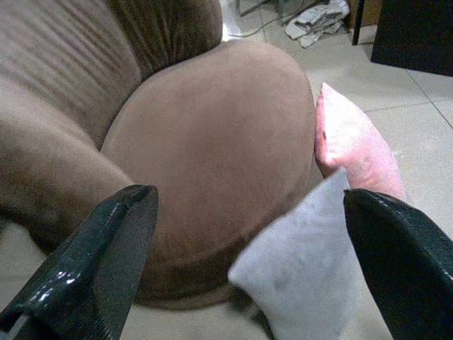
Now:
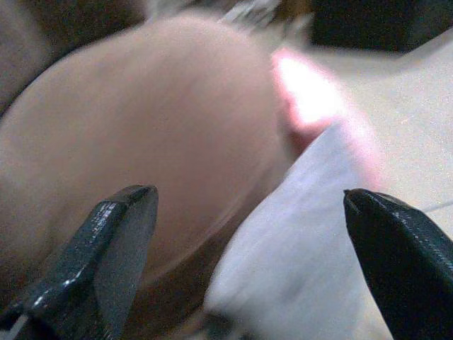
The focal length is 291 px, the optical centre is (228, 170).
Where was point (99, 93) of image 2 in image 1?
[177, 120]
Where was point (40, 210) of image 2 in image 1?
hidden
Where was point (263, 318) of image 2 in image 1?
[262, 294]
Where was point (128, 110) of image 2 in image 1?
[196, 139]
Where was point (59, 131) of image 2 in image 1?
[149, 146]
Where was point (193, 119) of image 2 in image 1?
[238, 154]
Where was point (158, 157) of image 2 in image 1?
[211, 178]
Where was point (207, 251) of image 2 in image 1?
[234, 245]
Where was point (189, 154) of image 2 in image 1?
[232, 179]
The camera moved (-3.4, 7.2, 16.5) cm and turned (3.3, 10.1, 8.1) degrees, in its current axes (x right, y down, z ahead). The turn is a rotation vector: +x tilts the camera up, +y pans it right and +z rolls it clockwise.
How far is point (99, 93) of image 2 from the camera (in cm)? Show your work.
Same point in image 1: (177, 120)
Lens distortion: small
Without the rotation = (177, 120) rotated by (-3.3, -10.1, -8.1) degrees = (117, 147)
Disparity in y = 147 - 93 = 54 px
Pixels from centre = 147 - 170 = -23 px
Depth = (focal length × move down - pixels from centre × move ahead) / disparity = (291 × 7.2 - (-23) × 16.5) / 54 = (2095.2 - (-379.5)) / 54 = 2474.7 / 54 = 45.8 cm
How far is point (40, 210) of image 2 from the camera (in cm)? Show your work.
Same point in image 1: hidden, so can't triangulate
Estimated depth ≈ 30.5 cm
